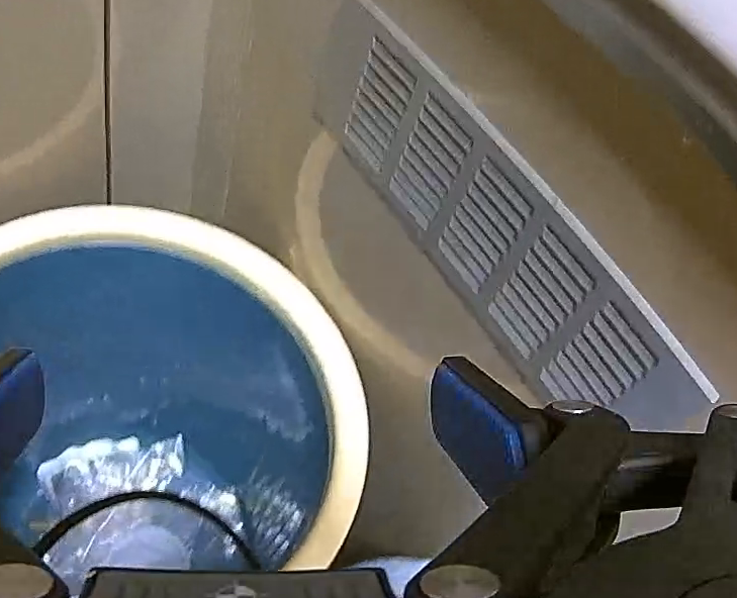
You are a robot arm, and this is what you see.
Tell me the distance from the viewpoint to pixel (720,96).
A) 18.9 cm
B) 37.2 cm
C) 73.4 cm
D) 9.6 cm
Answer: A) 18.9 cm
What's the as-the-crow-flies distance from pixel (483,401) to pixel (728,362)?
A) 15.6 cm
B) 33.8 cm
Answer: A) 15.6 cm
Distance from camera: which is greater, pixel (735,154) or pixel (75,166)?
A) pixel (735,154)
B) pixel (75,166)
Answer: B) pixel (75,166)
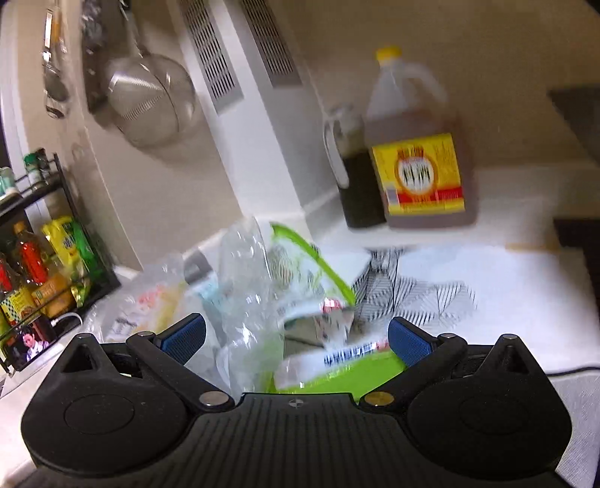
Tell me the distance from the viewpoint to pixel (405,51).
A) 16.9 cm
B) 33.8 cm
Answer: B) 33.8 cm
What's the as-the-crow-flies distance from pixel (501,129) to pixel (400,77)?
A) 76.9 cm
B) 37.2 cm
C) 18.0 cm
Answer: C) 18.0 cm
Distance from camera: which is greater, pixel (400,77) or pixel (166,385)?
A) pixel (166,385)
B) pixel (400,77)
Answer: B) pixel (400,77)
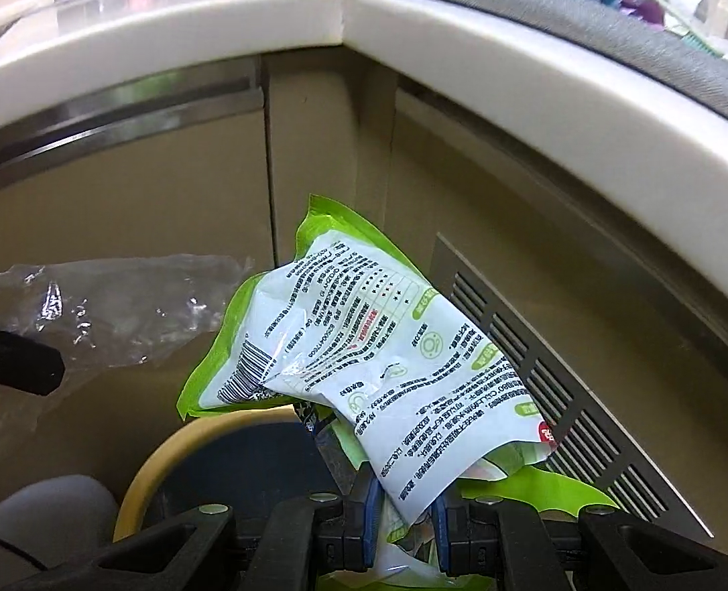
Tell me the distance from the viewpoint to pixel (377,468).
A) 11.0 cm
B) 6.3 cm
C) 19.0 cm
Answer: A) 11.0 cm
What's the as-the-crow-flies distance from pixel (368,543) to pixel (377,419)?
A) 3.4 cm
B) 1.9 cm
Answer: A) 3.4 cm
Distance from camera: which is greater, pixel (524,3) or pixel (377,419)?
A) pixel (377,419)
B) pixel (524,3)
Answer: B) pixel (524,3)
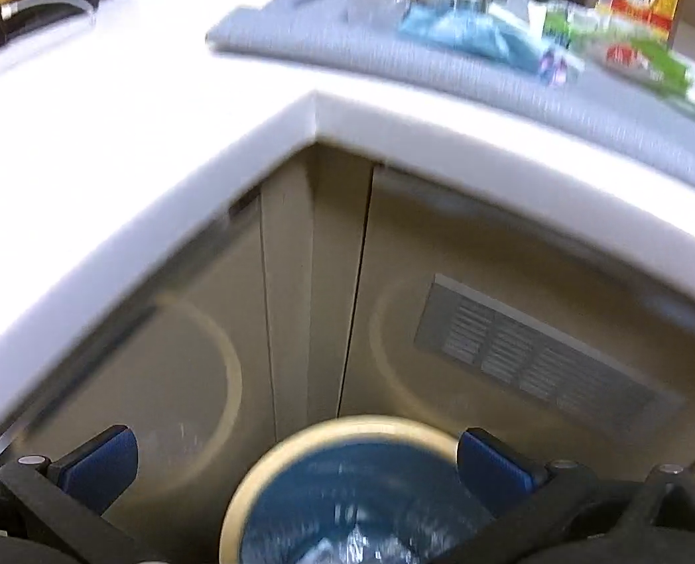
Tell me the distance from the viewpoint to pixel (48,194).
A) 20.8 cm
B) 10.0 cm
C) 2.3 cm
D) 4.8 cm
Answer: A) 20.8 cm
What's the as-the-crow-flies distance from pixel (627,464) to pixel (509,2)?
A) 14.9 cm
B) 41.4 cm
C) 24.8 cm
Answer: B) 41.4 cm
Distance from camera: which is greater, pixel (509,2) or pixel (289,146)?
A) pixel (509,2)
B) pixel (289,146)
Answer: A) pixel (509,2)
